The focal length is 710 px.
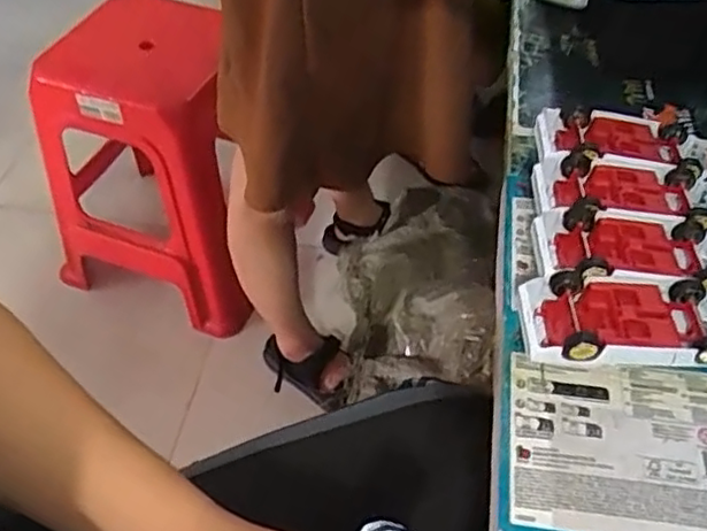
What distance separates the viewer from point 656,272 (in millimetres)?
446

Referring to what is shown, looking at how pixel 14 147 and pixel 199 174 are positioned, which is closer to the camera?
pixel 199 174

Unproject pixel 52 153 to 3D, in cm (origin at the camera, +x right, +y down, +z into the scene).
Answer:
(-48.2, -17.9, 113.6)

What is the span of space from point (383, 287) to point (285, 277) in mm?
217

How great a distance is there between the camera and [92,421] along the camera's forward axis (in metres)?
0.412

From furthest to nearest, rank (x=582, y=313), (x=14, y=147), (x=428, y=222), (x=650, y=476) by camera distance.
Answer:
(x=14, y=147), (x=428, y=222), (x=582, y=313), (x=650, y=476)

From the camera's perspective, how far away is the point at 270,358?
126.1cm

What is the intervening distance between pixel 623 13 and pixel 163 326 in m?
1.030

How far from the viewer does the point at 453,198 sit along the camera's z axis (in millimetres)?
1284

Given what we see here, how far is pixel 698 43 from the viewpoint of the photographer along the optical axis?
0.605 m

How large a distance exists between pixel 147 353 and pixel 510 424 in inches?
42.52

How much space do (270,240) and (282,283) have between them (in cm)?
10.1

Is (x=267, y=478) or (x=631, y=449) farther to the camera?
(x=267, y=478)

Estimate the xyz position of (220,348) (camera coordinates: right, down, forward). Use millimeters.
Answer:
(-244, 152, 1306)

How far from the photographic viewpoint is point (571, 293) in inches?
17.32

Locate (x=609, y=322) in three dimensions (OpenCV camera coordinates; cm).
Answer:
(15.6, 3.5, 43.5)

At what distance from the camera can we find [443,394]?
1.995ft

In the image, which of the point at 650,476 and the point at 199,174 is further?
the point at 199,174

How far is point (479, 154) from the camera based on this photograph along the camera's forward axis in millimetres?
1623

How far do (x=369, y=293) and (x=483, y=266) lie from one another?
20.9 cm

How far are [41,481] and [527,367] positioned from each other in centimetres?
28.8

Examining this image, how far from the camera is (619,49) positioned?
26.11 inches

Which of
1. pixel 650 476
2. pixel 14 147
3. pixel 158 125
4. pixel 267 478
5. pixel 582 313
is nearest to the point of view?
pixel 650 476
